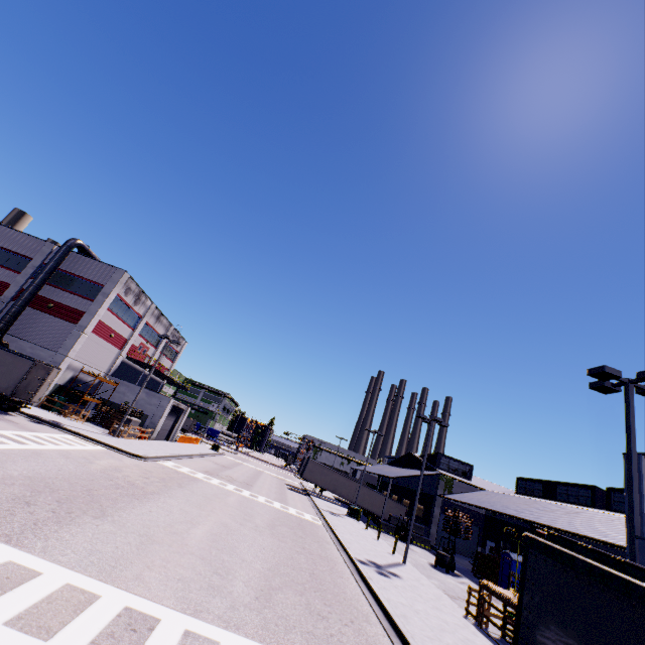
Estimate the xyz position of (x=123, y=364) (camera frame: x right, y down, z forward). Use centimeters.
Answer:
(-2498, 525, 4047)

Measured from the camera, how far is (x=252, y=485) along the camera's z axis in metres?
33.7

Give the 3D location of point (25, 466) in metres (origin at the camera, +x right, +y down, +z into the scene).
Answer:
(-12.52, 6.06, 13.61)

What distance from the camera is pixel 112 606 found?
6.96 meters

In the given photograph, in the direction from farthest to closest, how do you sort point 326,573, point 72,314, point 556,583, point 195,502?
point 72,314 > point 195,502 > point 326,573 > point 556,583

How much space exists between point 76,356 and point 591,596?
39578mm

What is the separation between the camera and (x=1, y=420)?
20078mm

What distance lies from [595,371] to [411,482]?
138 ft

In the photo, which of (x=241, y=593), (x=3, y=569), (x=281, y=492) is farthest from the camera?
(x=281, y=492)

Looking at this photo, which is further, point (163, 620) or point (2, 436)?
point (2, 436)

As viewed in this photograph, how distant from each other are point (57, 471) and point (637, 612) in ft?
63.3

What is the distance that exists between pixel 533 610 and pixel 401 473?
4359 centimetres

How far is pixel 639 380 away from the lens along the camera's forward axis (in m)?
10.7

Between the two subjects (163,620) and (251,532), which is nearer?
(163,620)

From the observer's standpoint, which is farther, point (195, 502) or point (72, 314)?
point (72, 314)

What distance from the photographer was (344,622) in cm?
1034

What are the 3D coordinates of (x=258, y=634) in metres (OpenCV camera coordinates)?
(-1.58, 7.68, 7.95)

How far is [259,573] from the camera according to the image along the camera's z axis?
11625 mm

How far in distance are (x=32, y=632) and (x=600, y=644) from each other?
27.0 ft

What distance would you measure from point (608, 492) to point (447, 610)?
24.2 metres

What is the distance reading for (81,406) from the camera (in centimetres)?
3547

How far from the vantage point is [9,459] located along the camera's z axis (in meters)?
13.7

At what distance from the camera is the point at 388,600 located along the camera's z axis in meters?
13.1
